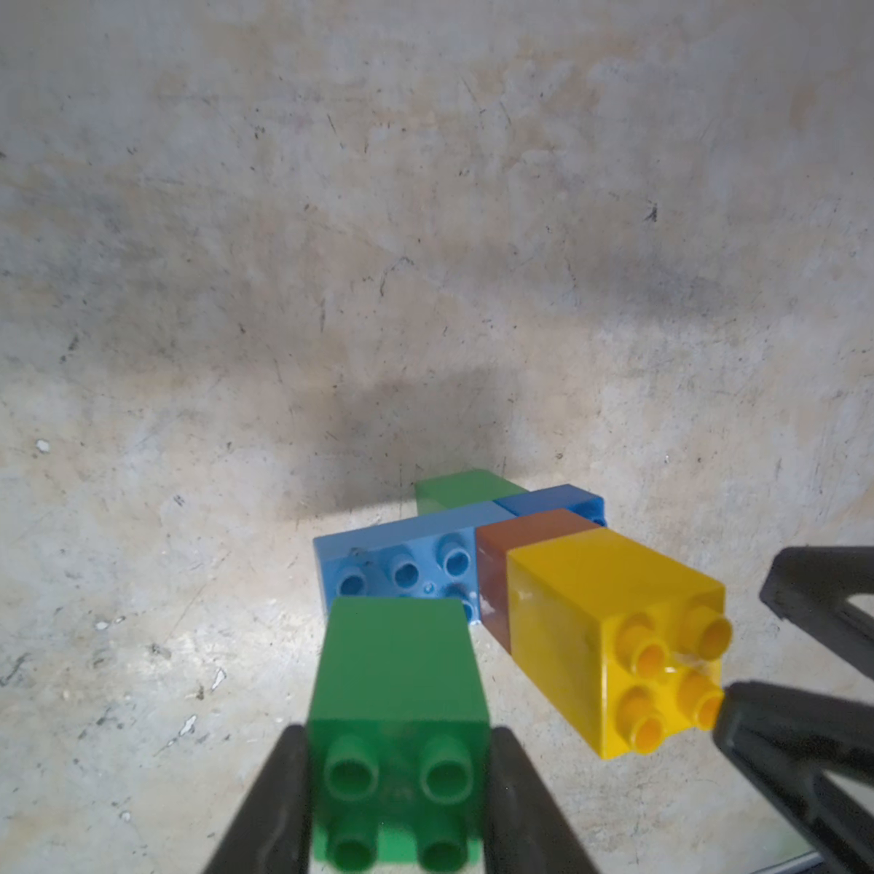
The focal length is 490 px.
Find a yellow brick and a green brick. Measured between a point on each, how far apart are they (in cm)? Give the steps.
Yellow brick: at (621, 629), depth ≈ 9.6 cm
Green brick: at (398, 711), depth ≈ 7.9 cm
Gap in the image plane ≈ 4.5 cm
Depth gap = 9.6 - 7.9 = 1.7 cm
Straight-line distance = sqrt(gap in the image plane^2 + depth gap^2) = sqrt(4.5^2 + 1.7^2) = 4.8 cm
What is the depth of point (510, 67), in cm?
18.1
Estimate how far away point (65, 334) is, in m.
0.159
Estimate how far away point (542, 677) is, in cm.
11.7
